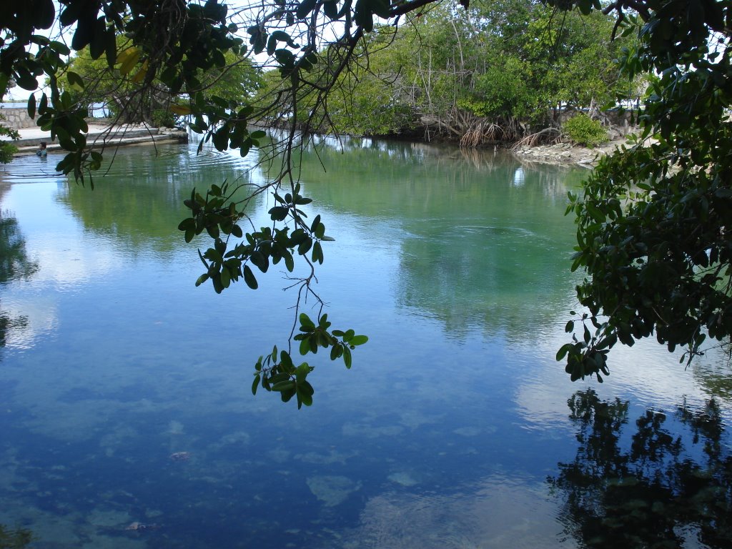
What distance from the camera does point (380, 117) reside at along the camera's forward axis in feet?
56.1

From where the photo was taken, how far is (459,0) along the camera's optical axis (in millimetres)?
2148

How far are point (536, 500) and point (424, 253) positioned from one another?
3538 millimetres

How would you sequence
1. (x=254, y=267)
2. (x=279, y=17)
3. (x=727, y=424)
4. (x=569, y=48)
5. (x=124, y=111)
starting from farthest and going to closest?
(x=569, y=48)
(x=254, y=267)
(x=727, y=424)
(x=279, y=17)
(x=124, y=111)

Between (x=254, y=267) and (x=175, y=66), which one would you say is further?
(x=254, y=267)

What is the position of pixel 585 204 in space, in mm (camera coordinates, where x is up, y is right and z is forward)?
(296, 931, 3002)

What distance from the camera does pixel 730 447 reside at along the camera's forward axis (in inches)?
116

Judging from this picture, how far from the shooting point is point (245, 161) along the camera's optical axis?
1307 cm

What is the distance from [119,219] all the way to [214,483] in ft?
16.9

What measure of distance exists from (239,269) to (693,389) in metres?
2.58

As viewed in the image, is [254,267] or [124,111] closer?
[124,111]

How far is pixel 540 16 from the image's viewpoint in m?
12.8

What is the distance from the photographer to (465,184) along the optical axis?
10.3m

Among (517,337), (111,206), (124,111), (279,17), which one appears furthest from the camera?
(111,206)

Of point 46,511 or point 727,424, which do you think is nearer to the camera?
point 46,511

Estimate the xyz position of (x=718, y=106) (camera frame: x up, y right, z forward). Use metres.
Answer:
(0.62, 1.29, 2.60)

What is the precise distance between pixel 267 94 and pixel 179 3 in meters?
0.35

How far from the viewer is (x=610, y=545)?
2.38m

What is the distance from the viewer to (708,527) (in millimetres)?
2457

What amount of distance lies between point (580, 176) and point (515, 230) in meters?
4.67

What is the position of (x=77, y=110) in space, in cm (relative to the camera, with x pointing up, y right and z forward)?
(43, -75, 185)

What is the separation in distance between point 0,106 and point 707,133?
9.74 meters

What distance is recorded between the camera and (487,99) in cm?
1614
